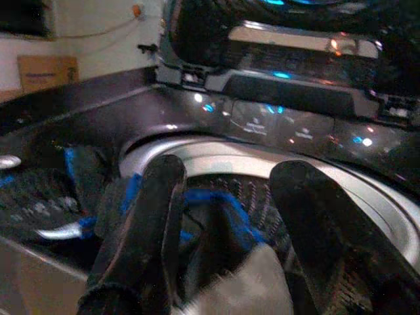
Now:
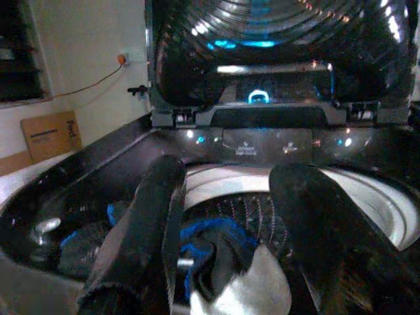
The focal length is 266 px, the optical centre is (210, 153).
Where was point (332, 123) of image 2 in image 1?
[360, 114]
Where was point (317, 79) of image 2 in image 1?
[354, 60]
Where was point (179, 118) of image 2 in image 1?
[188, 77]
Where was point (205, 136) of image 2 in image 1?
[212, 104]
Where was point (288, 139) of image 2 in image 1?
[305, 124]
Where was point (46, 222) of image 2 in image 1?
[1, 159]
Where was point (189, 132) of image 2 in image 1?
[196, 95]
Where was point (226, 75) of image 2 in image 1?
[251, 36]
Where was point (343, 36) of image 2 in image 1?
[403, 12]
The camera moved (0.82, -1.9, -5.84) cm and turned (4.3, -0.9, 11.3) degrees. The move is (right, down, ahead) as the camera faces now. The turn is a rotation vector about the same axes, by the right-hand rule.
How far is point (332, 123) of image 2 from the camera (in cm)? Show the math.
Same point in image 1: (360, 114)
Lens distortion: small
Without the rotation = (360, 114) rotated by (-4.3, 0.9, -11.3) degrees = (355, 105)
Shift in x = 355 - 332 = 23 px
Pixels from centre = 355 - 210 = 145 px
Depth = (focal length * move right - pixels from centre * move ahead) / shift = (266 * 0.82 - 145 * (-5.84)) / 23 = (218.12 - (-846.8)) / 23 = 1064.92 / 23 = 46.3 cm
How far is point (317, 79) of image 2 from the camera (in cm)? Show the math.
Same point in image 1: (354, 60)
Lens distortion: small
Without the rotation = (354, 60) rotated by (-4.3, 0.9, -11.3) degrees = (337, 55)
Shift in y = 55 - 79 = -24 px
Pixels from centre = 55 - 153 = -98 px
Depth = (focal length * move down - pixels from centre * move ahead) / shift = (266 * (-1.9) - (-98) * (-5.84)) / (-24) = (-505.4 - 572.32) / (-24) = -1077.72 / (-24) = 44.9 cm
